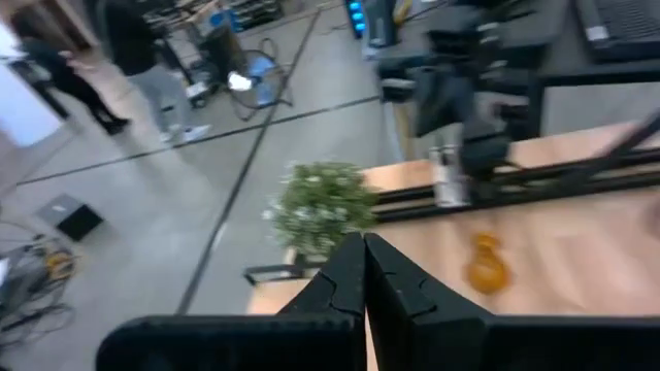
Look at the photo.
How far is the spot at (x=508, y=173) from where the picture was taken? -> I'd say 2.2 ft.
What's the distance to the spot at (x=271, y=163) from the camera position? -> Approximately 8.8 ft.
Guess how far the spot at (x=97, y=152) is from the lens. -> Depth: 13.4 ft.
